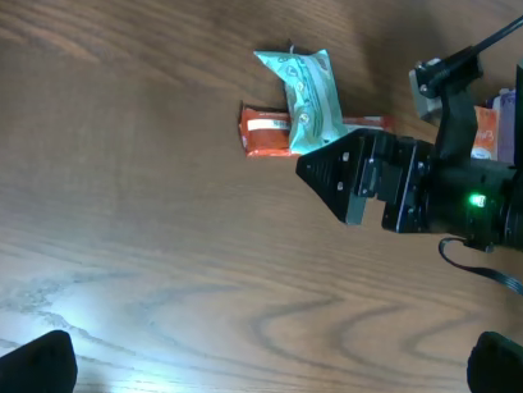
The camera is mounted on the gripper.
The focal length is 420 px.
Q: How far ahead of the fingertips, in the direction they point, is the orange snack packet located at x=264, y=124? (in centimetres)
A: Looks like 32.6 cm.
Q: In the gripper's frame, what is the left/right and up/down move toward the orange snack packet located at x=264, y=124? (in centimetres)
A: It's 0.5 cm left and 3.2 cm down in the gripper's frame.
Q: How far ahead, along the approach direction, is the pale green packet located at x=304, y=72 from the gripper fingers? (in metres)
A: Still 0.330 m.
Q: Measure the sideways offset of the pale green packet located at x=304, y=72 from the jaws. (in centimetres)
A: Looks like 3.3 cm right.
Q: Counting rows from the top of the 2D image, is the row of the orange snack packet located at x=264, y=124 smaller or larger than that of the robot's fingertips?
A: The row number is smaller for the orange snack packet located at x=264, y=124.
